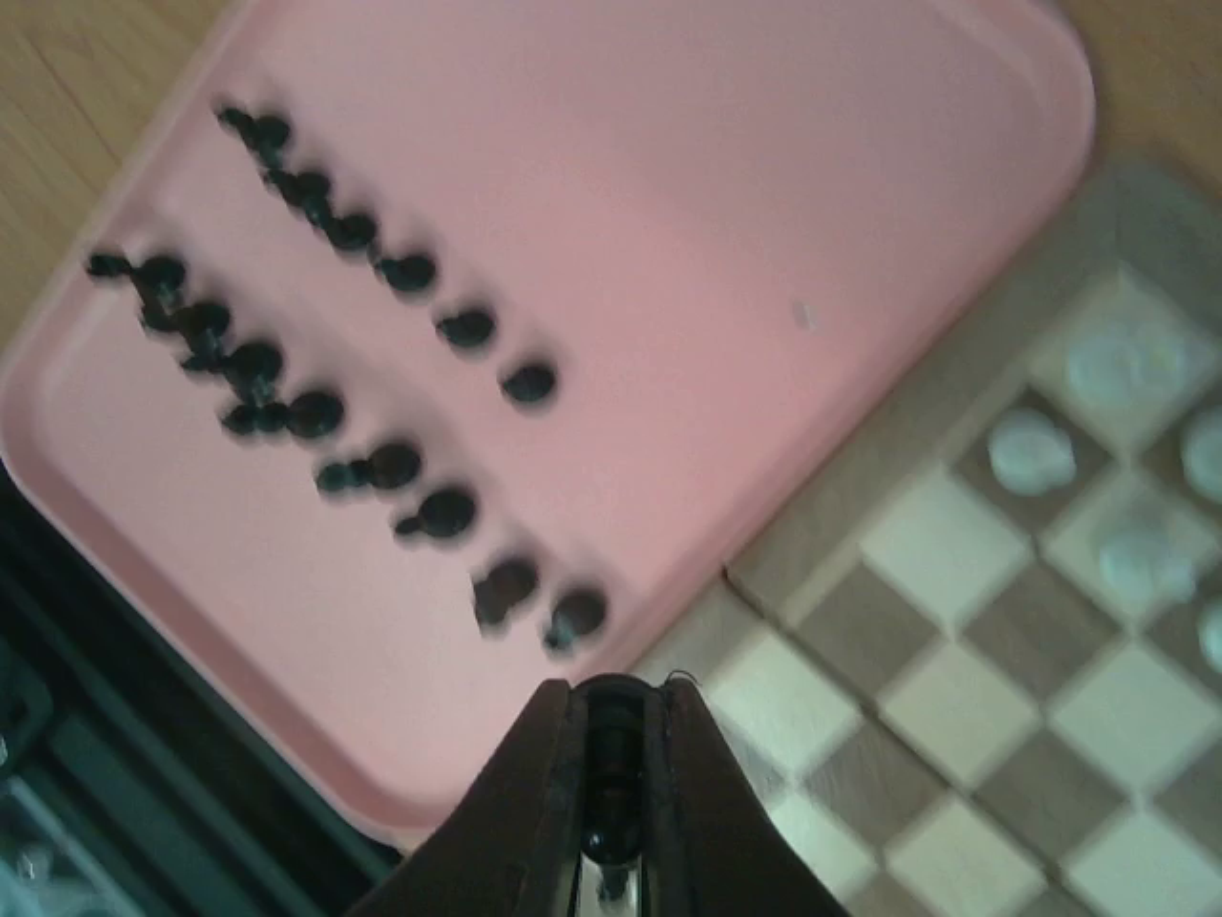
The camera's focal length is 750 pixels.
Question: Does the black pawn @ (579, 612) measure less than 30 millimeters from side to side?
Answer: yes

